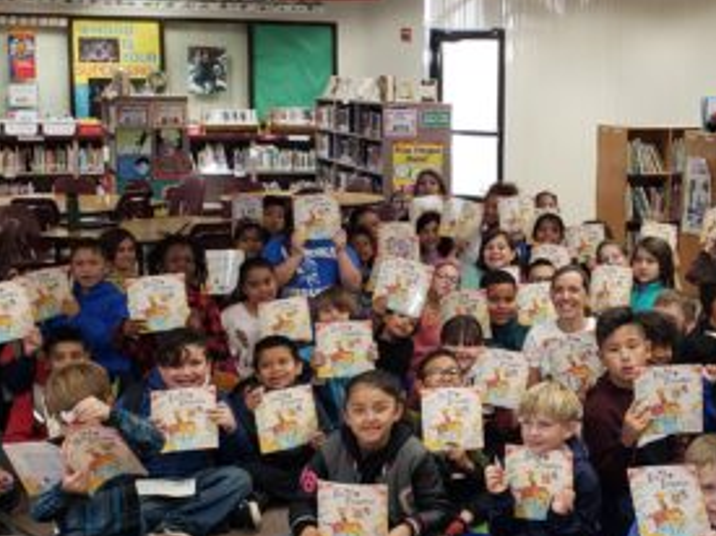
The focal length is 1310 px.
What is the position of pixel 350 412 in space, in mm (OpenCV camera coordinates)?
(-24, 485, 4444)

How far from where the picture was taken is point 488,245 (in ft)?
23.1

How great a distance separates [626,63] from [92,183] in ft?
18.4

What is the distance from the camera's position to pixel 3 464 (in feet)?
18.6

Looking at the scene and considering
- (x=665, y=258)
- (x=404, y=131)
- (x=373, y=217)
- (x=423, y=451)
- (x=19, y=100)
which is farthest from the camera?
(x=19, y=100)

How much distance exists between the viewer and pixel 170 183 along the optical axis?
1196cm

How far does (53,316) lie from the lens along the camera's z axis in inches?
246

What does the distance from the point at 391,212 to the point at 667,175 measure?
217 cm

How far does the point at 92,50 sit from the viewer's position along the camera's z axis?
49.9ft

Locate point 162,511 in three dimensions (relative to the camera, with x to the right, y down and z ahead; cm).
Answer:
(-72, 91, 505)

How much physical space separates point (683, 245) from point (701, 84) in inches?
162

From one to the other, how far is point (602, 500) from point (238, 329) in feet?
8.06

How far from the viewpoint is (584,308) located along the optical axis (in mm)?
6007

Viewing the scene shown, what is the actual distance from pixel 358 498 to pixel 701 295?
2.18 meters

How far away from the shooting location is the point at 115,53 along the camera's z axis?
1533cm

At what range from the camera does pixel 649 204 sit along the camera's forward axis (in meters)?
10.1

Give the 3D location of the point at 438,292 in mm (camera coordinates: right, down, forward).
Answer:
(399, 122, 6498)

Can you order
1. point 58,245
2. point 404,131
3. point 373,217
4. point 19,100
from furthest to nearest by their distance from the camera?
point 19,100
point 404,131
point 58,245
point 373,217

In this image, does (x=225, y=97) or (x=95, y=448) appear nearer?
(x=95, y=448)

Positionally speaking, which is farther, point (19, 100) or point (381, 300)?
point (19, 100)

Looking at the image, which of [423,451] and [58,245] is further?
[58,245]

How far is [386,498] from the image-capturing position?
4244 mm

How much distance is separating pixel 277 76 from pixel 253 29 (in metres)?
0.61
